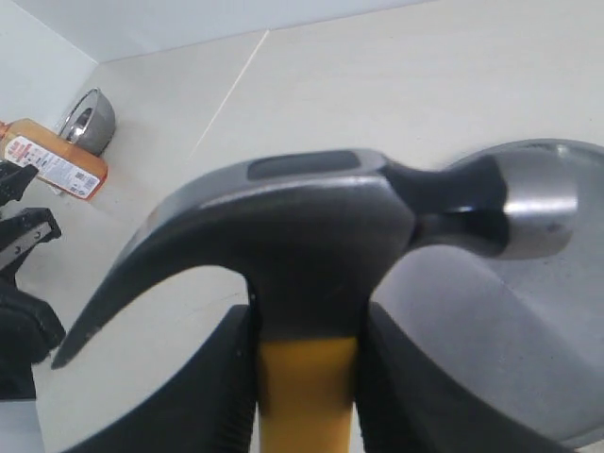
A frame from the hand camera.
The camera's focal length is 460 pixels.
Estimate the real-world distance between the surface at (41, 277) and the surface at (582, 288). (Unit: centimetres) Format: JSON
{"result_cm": 105.7}

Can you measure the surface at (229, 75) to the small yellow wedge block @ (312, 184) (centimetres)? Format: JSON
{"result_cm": null}

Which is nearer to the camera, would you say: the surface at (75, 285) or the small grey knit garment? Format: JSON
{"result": null}

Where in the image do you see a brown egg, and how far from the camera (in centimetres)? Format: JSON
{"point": null, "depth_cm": null}

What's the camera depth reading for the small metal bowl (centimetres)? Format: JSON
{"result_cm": 113.7}

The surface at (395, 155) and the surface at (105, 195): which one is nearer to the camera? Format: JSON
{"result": "surface at (395, 155)"}

